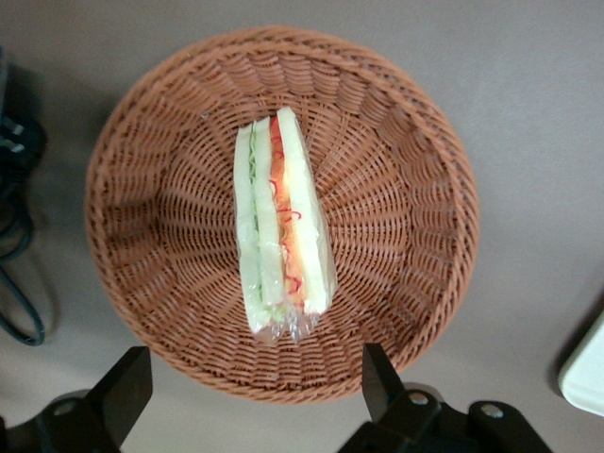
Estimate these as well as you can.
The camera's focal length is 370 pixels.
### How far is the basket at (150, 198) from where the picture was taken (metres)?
Close to 0.307 metres.

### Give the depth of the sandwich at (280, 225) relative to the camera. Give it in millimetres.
Maybe 219 millimetres.

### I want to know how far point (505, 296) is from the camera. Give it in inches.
I'd say 13.2 inches.

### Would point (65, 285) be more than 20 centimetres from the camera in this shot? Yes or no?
yes

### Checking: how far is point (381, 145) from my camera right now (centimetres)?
28.4 centimetres.

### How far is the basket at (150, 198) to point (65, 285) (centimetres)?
Just about 14.5 centimetres.

